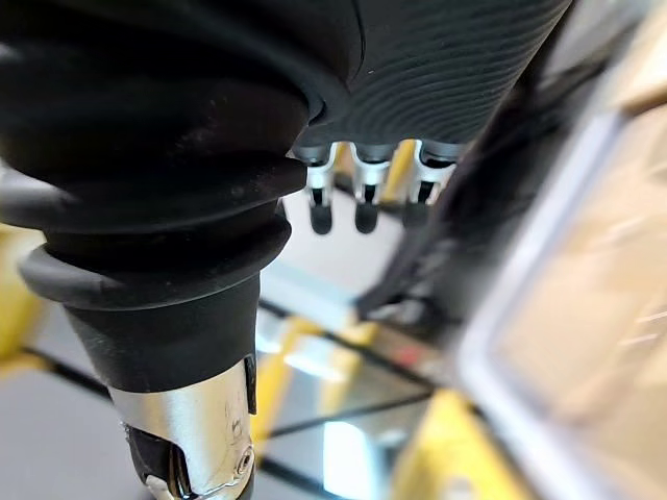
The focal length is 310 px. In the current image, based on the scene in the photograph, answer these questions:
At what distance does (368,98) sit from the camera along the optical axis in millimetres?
73

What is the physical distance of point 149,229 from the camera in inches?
1.97

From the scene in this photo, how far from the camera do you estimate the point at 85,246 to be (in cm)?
5.3

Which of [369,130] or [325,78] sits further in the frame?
[369,130]

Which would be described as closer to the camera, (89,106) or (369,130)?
(89,106)

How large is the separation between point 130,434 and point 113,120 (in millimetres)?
77

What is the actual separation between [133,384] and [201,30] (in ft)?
0.228

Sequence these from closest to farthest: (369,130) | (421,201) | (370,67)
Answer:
(370,67) < (369,130) < (421,201)

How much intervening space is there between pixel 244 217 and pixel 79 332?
4.2 centimetres

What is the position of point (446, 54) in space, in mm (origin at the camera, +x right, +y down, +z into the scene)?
(23, -40, 61)

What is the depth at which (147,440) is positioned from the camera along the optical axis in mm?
80

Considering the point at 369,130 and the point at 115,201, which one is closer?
the point at 115,201

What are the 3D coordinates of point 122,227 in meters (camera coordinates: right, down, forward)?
(-0.031, -0.005, 0.049)

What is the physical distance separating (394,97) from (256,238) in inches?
1.78

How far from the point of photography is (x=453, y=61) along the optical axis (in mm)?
63

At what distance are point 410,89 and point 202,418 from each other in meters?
0.092

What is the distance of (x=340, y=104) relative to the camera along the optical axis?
0.064 meters

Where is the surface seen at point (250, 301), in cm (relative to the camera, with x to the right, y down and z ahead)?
(-1.8, 0.9, 7.5)

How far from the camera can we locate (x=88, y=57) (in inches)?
1.48

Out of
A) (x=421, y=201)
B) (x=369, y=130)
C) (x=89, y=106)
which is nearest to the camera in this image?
(x=89, y=106)

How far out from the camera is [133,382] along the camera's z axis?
7.0cm

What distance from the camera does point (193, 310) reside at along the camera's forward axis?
65mm
